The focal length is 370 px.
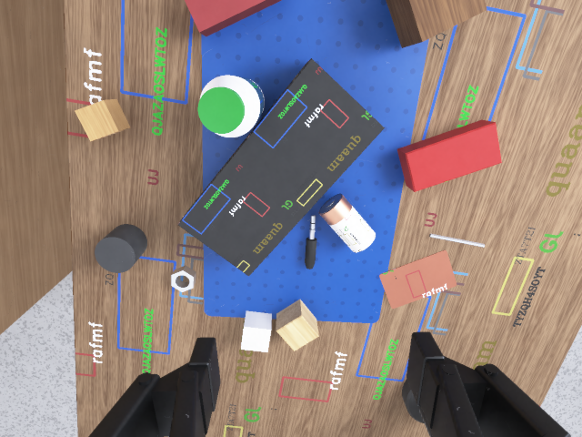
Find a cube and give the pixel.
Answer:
(256, 331)

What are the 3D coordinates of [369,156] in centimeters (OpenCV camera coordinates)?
(8.6, -6.8, 40.6)

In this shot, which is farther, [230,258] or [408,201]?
[408,201]

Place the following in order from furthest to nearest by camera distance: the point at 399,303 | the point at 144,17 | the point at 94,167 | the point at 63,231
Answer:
the point at 63,231 → the point at 399,303 → the point at 94,167 → the point at 144,17

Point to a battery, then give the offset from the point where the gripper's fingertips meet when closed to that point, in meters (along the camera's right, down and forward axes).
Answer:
(347, 223), offset (0.051, -0.054, 0.240)

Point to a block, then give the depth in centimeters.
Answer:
(296,325), 43.4 centimeters

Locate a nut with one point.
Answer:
[180, 283]

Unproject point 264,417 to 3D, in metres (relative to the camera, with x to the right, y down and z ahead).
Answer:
(-0.038, 0.285, 0.531)

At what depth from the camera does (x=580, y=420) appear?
5.823 ft

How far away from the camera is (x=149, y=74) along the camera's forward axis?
37.3 cm

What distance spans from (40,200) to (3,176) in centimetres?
13.8

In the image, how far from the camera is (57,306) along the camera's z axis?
1.490m

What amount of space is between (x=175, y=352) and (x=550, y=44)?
0.557m

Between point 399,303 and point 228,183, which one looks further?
point 399,303

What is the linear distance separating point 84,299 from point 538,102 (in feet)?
1.865

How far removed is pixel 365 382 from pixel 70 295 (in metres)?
1.376

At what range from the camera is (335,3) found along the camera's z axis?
13.97 inches

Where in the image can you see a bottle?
(230, 106)

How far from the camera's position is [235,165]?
1.133 feet

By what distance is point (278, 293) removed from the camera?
18.15 inches

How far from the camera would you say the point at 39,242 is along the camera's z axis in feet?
2.828

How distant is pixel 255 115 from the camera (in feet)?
0.933

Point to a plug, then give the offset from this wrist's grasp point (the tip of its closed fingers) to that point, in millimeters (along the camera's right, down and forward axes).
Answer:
[311, 245], offset (14, -28, 270)
